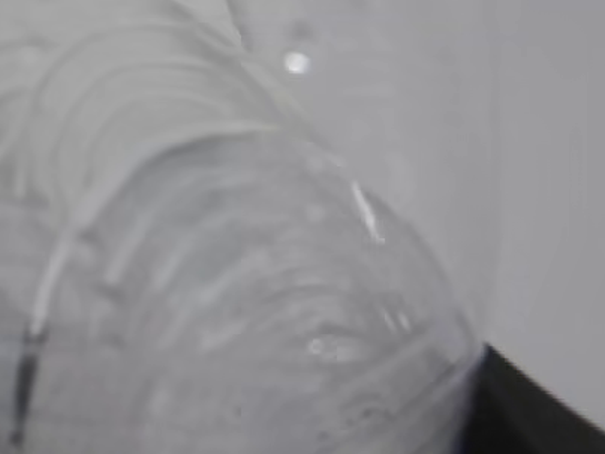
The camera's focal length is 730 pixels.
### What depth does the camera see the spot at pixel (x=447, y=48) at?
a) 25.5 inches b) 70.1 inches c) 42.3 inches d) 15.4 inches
d) 15.4 inches

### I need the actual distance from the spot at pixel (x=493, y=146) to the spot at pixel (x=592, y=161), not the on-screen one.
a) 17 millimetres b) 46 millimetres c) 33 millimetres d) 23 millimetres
b) 46 millimetres

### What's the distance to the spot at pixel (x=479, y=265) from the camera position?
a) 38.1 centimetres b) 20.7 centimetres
a) 38.1 centimetres

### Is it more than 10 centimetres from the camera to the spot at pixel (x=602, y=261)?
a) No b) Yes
b) Yes

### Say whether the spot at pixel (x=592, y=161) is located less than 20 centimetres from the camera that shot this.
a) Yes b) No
b) No

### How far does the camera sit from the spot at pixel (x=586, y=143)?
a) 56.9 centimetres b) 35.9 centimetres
b) 35.9 centimetres

